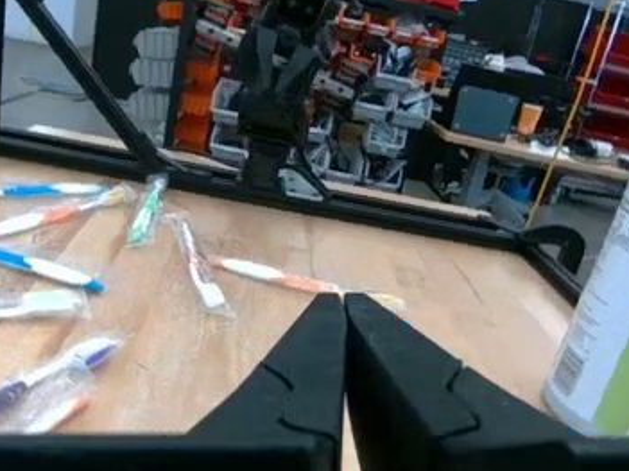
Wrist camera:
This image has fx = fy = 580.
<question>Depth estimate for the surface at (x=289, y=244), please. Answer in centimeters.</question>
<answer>65.3 cm</answer>
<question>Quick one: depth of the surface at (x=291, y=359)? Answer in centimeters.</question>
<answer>7.7 cm</answer>
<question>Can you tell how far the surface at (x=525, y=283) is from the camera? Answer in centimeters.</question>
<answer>70.6 cm</answer>
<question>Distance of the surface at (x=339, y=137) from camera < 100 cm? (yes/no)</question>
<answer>no</answer>
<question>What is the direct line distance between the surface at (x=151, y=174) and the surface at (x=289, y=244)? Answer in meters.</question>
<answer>0.215 m</answer>
